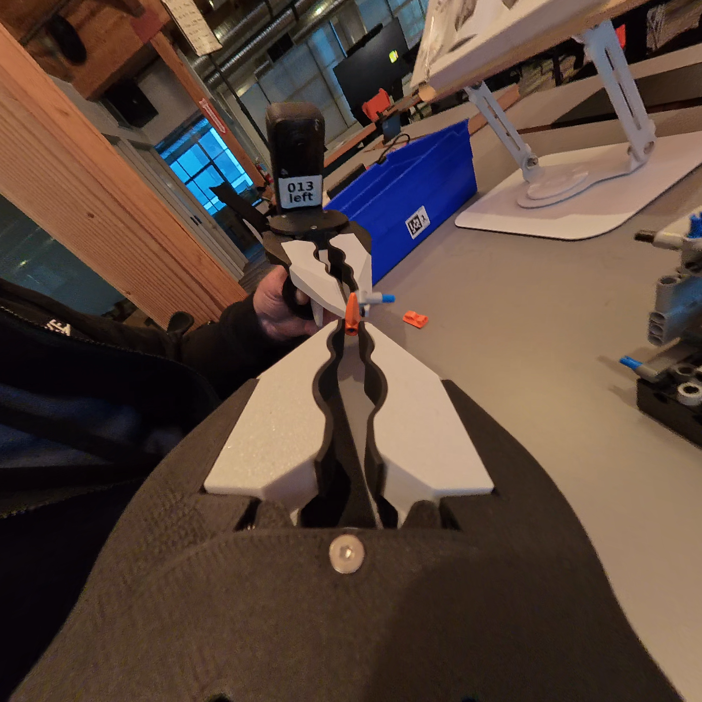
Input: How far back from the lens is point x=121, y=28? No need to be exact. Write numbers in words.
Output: One hundred forty-two inches.
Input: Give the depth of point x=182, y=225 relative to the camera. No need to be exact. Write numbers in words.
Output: Twenty-nine inches.
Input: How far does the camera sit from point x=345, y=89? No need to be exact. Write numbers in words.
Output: One hundred eighty-six inches.
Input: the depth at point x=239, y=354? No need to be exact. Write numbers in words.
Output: Fifteen inches.
